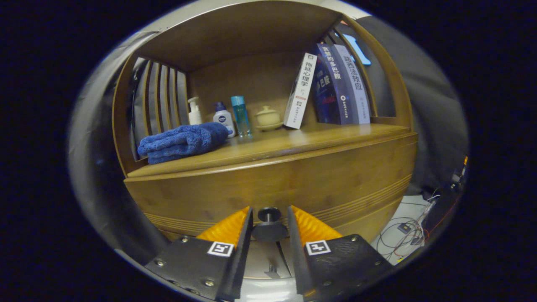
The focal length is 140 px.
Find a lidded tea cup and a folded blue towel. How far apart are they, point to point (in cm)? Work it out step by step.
Lidded tea cup: at (268, 117), depth ≈ 36.3 cm
Folded blue towel: at (182, 141), depth ≈ 19.1 cm
Offset across the image ≈ 16.7 cm
Depth offset = 36.3 - 19.1 = 17.2 cm
Straight-line distance = sqrt(offset across the image^2 + depth offset^2) = sqrt(16.7^2 + 17.2^2) = 24.0 cm
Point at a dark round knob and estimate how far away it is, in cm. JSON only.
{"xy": [269, 214], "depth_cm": 14.0}
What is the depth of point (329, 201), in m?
0.148
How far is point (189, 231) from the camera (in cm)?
16.0
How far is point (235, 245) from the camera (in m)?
0.072
